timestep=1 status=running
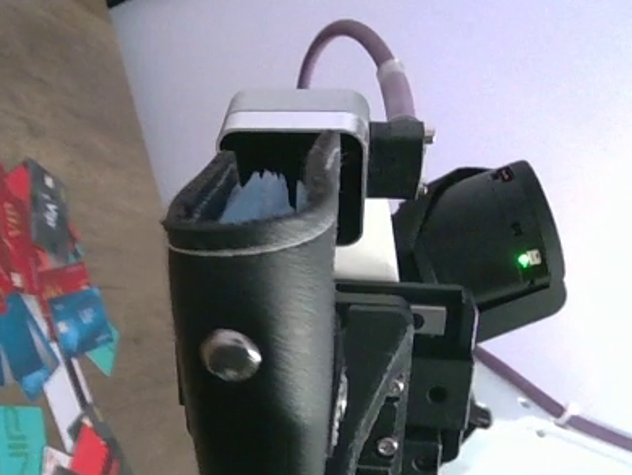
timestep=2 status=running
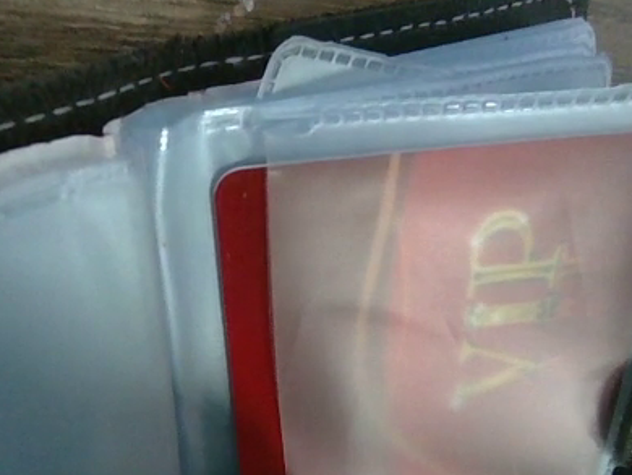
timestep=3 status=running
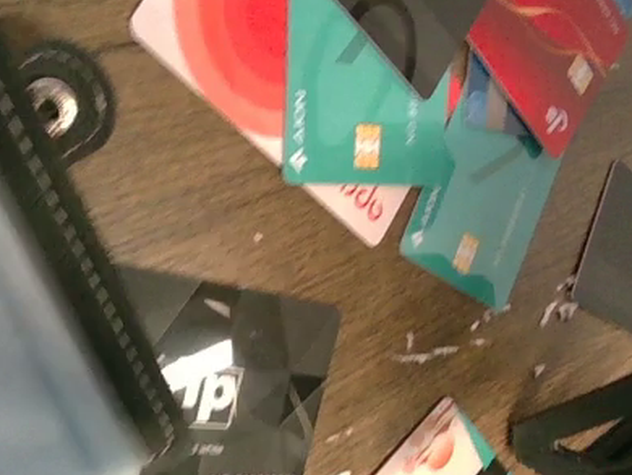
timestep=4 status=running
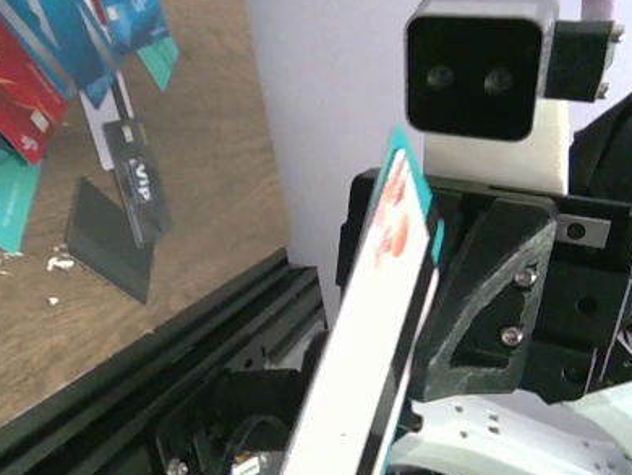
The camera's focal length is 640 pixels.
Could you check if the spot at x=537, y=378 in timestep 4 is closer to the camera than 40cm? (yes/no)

Yes

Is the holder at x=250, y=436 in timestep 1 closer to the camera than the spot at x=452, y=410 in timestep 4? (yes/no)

Yes

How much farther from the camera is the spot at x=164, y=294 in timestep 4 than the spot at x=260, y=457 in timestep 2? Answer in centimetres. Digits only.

37.0

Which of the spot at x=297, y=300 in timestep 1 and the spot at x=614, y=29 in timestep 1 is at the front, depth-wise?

spot at x=297, y=300 in timestep 1

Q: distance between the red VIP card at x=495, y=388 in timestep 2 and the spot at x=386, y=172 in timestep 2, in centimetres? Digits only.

3.6

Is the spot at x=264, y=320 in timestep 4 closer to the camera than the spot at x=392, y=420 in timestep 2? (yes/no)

No

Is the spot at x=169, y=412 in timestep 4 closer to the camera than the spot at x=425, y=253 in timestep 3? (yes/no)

No

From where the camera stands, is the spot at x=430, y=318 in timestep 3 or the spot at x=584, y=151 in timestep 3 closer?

spot at x=430, y=318 in timestep 3

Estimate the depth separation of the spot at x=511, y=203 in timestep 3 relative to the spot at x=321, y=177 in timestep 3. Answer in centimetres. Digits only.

4.8

